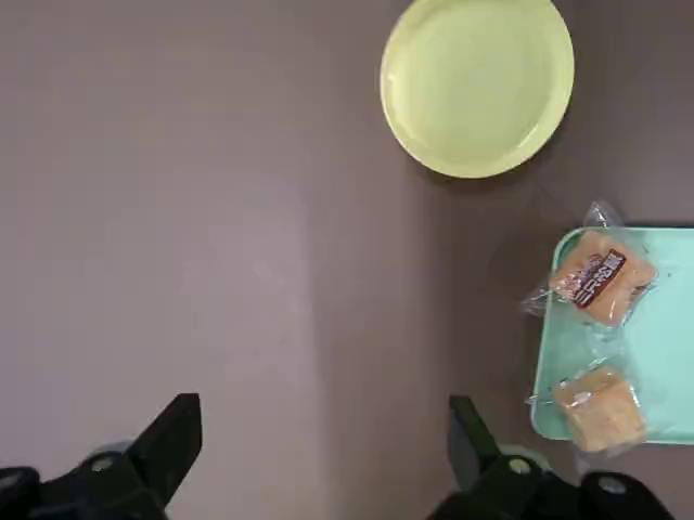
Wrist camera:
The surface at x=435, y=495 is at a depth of 55.4 centimetres.
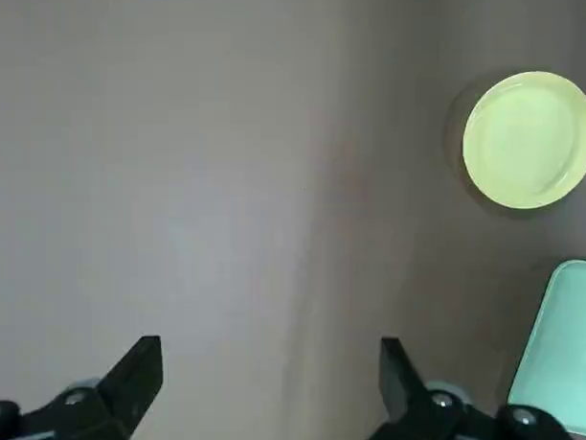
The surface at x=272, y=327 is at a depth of 56.5 centimetres.
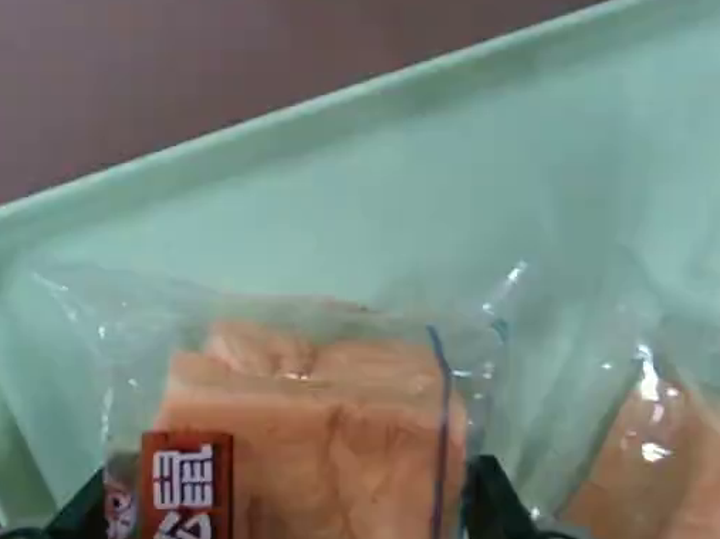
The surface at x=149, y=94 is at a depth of 15.4 centimetres.
